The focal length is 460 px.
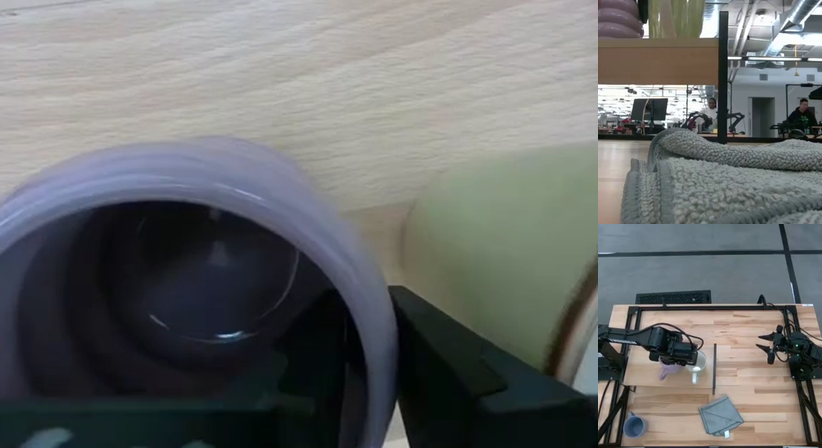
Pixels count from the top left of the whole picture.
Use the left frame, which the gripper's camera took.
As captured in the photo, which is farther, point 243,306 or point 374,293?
point 243,306

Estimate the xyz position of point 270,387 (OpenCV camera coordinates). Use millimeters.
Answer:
(-4, 22, 61)

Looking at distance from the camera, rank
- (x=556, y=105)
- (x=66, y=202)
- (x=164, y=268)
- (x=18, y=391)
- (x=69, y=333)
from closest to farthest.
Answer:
(x=66, y=202)
(x=18, y=391)
(x=69, y=333)
(x=164, y=268)
(x=556, y=105)

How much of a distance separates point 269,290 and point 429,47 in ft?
0.362

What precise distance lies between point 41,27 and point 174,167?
4.76 inches

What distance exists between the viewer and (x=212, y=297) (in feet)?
0.533

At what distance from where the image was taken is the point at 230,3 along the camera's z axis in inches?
6.47

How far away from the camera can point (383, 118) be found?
0.578 ft

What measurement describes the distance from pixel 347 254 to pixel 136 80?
121 millimetres

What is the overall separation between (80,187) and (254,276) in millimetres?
91

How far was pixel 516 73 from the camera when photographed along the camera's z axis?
0.580ft

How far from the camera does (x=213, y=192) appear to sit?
0.078 meters

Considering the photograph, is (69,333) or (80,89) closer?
(69,333)

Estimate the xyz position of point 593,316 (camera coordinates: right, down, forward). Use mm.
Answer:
(47, 15, 69)

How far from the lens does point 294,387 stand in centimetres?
6.1

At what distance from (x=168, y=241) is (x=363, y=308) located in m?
0.097

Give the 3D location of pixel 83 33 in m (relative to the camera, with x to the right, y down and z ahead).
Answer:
(-0.075, -0.067, 0.163)

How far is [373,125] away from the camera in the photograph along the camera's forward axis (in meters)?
0.176

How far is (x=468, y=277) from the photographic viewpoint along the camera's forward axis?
108mm

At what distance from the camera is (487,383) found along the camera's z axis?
0.195 ft

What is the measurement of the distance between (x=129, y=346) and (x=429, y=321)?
0.102 m

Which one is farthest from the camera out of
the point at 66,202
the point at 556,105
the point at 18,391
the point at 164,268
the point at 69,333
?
the point at 556,105

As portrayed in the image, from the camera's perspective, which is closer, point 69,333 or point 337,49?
point 69,333
